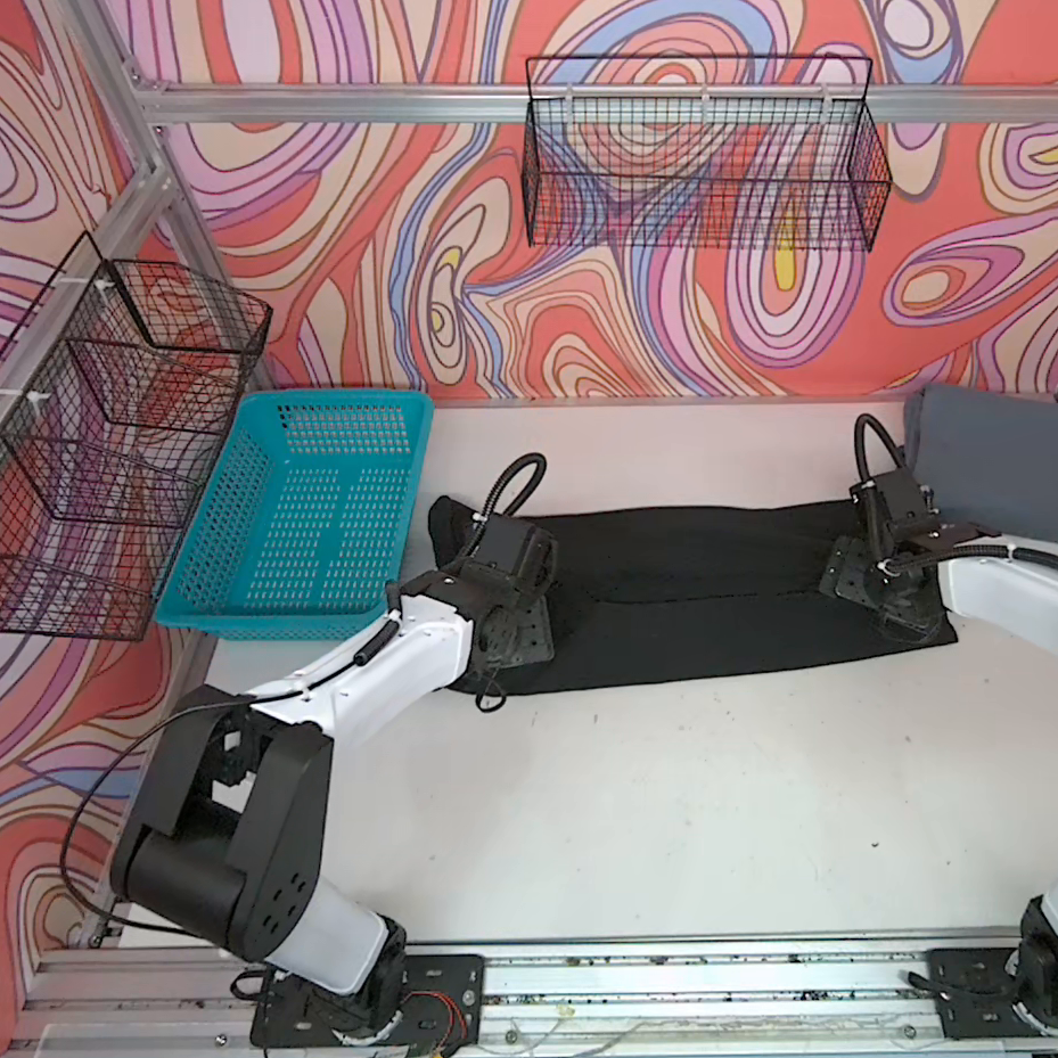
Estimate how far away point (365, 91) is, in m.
0.933
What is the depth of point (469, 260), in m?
1.106
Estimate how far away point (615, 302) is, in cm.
117.0
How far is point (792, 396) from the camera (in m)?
1.287
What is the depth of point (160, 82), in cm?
90.8
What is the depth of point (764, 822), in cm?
86.5
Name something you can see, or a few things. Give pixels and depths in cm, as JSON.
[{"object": "teal plastic basket", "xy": [295, 514], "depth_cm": 111.2}, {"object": "aluminium base rail", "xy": [72, 1002], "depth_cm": 75.8}, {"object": "aluminium frame crossbar", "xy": [155, 101], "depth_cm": 91.1}]
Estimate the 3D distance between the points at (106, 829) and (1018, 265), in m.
1.280
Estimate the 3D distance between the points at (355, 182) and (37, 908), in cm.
82.8
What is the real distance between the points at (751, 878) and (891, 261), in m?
0.788
